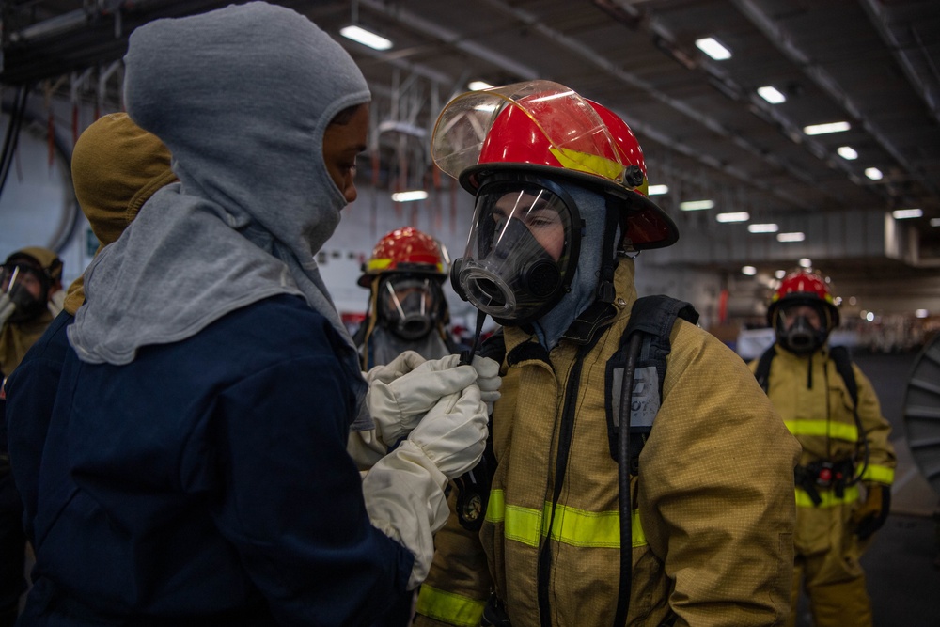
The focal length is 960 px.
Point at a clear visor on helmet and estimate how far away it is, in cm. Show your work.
Position in the image: (544, 114)
Endpoints: (437, 121), (612, 136)
Size in the image = sqrt((612 - 437)**2 + (136 - 121)**2) = 176 px
Real size ~ 25.4 cm
Depth = focal length * real size / size in the image = 960 * 25.4 / 176 = 138.5 cm
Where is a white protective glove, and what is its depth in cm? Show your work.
Position in the image: (426, 475)
Endpoints: (409, 587), (471, 384)
Size in the image = sqrt((471 - 409)**2 + (587 - 384)**2) = 212 px
Real size ~ 25.8 cm
Depth = focal length * real size / size in the image = 960 * 25.8 / 212 = 116.8 cm
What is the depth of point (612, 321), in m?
1.347
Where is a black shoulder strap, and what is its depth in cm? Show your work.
Position in the image: (644, 370)
Endpoints: (616, 457), (663, 297)
Size in the image = sqrt((663 - 616)**2 + (457 - 297)**2) = 167 px
Real size ~ 22.1 cm
Depth = focal length * real size / size in the image = 960 * 22.1 / 167 = 127.0 cm
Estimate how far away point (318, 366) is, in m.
0.973
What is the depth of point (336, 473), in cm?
98.3
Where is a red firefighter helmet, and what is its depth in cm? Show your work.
Position in the image: (550, 148)
Endpoints: (445, 107), (678, 231)
Size in the image = sqrt((678 - 445)**2 + (231 - 107)**2) = 264 px
Real size ~ 37.6 cm
Depth = focal length * real size / size in the image = 960 * 37.6 / 264 = 136.7 cm
